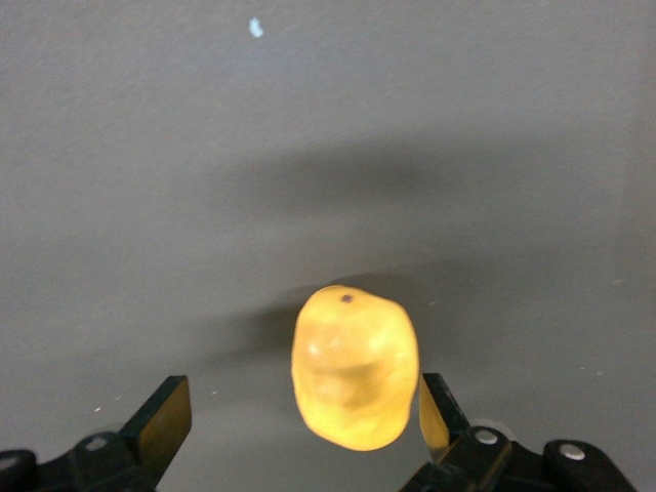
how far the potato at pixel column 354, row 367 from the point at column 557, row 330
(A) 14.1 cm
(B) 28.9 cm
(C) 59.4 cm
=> (A)
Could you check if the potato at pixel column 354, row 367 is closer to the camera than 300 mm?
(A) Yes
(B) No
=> (A)
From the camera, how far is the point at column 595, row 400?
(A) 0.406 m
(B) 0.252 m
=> (B)
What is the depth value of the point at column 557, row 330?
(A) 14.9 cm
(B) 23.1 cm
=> (B)
